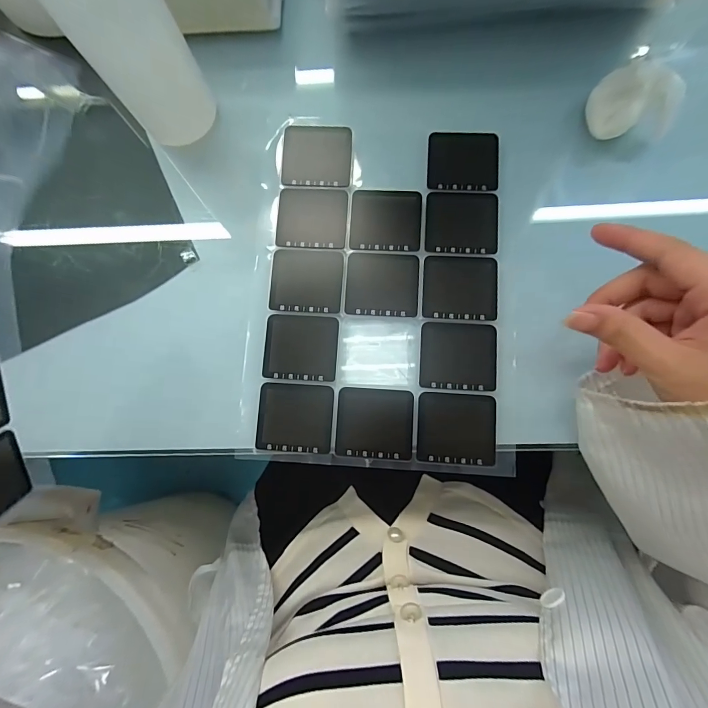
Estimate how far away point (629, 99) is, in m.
0.26
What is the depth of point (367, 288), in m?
0.29
